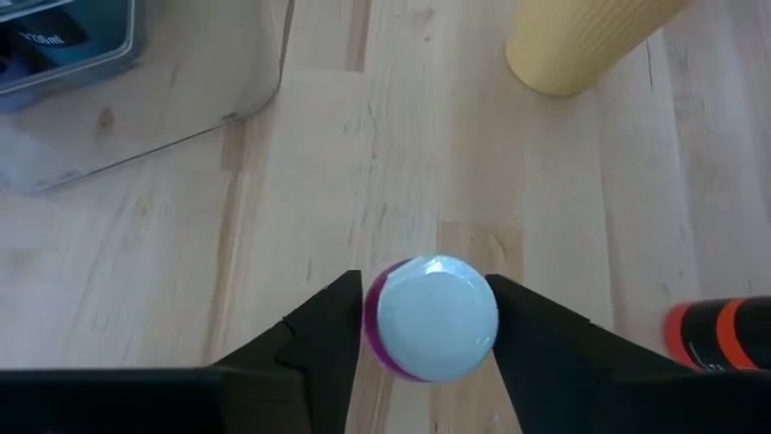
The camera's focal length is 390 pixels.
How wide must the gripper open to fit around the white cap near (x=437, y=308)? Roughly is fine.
0.03 meters
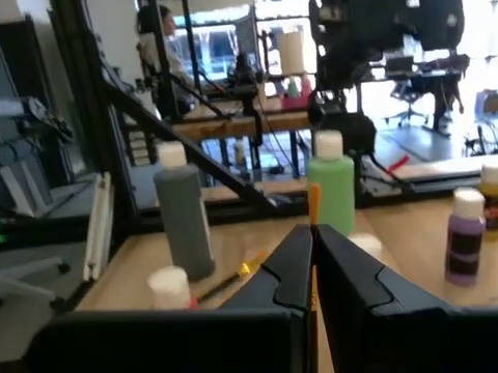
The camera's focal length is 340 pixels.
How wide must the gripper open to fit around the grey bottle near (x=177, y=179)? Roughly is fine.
0.05 meters
